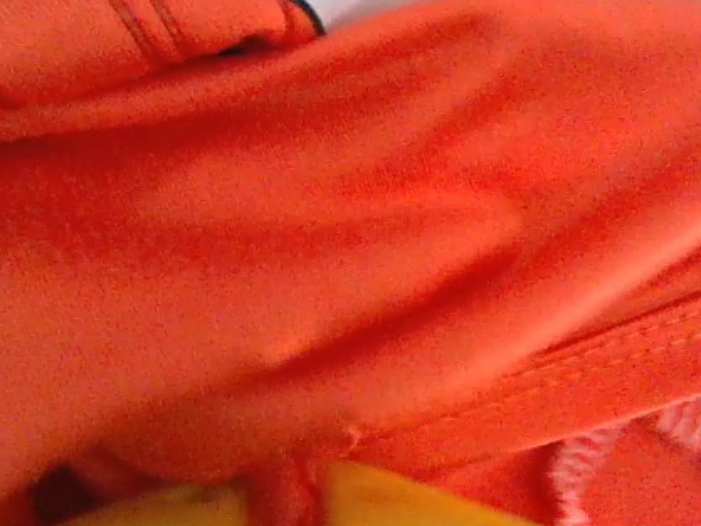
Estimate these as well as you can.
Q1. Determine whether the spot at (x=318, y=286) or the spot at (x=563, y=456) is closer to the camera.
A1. spot at (x=318, y=286)

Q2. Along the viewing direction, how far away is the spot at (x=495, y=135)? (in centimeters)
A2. 8.4

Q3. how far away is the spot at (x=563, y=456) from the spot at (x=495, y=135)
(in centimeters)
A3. 4.9

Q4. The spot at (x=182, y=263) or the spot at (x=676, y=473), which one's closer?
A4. spot at (x=182, y=263)

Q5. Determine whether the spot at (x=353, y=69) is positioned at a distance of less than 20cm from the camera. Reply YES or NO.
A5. YES

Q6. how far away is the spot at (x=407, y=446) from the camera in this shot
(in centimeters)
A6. 9.0

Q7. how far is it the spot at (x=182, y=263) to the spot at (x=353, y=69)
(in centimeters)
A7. 3.0

